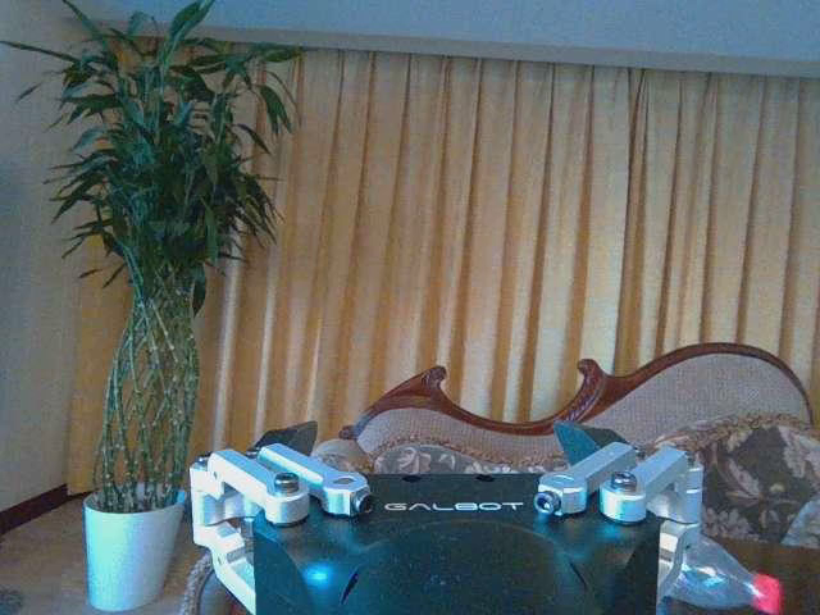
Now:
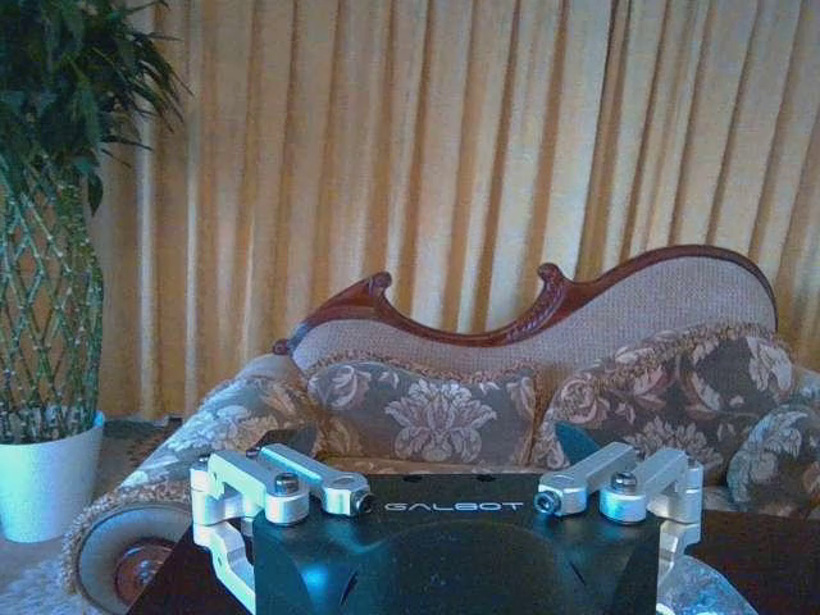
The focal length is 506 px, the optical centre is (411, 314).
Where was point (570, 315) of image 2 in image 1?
[610, 407]
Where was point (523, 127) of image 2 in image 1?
[558, 242]
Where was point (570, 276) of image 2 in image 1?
[608, 371]
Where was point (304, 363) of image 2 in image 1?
[369, 446]
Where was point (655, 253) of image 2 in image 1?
[686, 349]
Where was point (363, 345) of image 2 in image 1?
[422, 430]
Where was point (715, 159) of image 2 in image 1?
[736, 267]
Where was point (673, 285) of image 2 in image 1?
[704, 379]
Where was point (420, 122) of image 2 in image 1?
[468, 238]
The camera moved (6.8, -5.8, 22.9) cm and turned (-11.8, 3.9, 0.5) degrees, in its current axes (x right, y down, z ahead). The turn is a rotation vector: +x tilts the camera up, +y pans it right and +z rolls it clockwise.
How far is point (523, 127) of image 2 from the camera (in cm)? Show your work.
In image 1: (558, 242)
Lens distortion: small
Without the rotation = (558, 242) rotated by (11.8, -3.9, -0.5) degrees = (527, 132)
Parallax in y = 132 - 127 = 5 px, too small to triangulate
Estimated depth ≈ 208.6 cm
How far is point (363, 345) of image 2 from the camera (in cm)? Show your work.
In image 1: (422, 430)
Lens distortion: small
Without the rotation = (422, 430) rotated by (11.8, -3.9, -0.5) degrees = (388, 324)
Parallax in x = 388 - 363 = 25 px
Pixels from centre = 388 - 411 = -23 px
Depth = (focal length · move right - pixels from centre · move ahead) / parallax = (506 · 6.8 - (-23) · 22.9) / 25 = (3440.8 - (-526.7)) / 25 = 3967.5 / 25 = 158.7 cm
